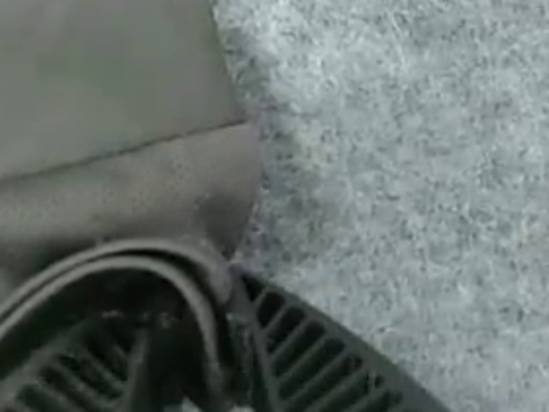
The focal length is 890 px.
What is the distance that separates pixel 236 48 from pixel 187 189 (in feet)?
0.14

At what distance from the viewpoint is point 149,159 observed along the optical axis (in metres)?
0.15

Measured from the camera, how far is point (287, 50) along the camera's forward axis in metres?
0.18

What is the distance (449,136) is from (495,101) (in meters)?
0.01

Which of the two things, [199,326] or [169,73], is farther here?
[169,73]

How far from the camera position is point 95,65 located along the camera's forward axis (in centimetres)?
15.5

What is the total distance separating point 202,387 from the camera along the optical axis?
129mm

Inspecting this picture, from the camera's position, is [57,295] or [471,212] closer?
[57,295]

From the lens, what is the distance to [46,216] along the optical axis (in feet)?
0.47

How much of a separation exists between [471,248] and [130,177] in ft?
0.24

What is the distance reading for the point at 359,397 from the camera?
0.357 feet

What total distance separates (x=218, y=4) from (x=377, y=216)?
5.5 centimetres

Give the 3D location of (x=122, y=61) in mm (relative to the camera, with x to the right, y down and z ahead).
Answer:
(-27, -26, 156)

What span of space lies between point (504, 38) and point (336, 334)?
104mm

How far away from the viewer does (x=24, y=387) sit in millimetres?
105

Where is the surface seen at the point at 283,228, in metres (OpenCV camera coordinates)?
(0.002, 0.004, 0.175)

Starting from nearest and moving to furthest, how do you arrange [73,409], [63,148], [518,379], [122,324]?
[73,409] → [122,324] → [63,148] → [518,379]

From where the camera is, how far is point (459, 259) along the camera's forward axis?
182 millimetres

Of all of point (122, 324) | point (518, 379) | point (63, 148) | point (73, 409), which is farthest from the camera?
point (518, 379)

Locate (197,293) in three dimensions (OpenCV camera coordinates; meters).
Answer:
(-0.011, 0.012, 0.128)

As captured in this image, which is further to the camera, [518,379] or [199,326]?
[518,379]

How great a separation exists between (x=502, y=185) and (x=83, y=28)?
0.301ft

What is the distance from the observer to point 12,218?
0.466 feet
